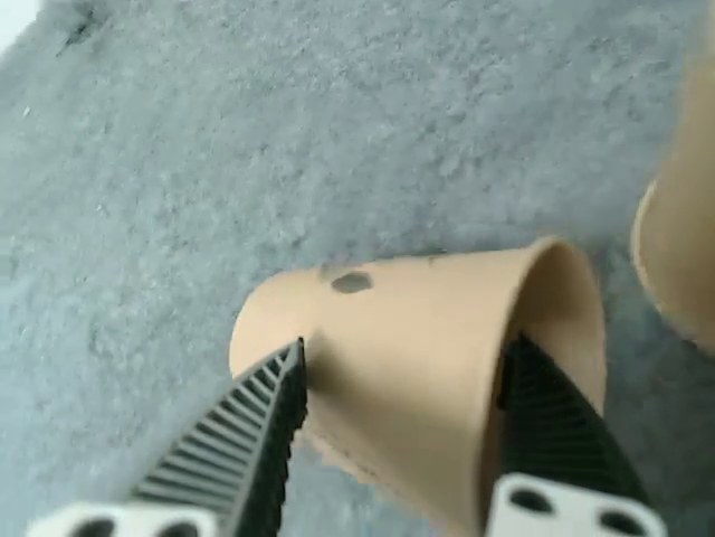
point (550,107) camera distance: 178 mm
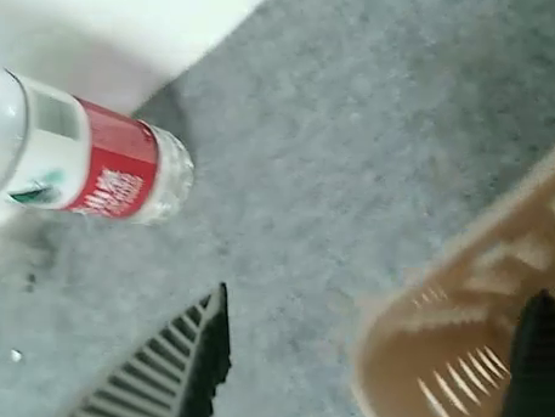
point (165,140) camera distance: 295 mm
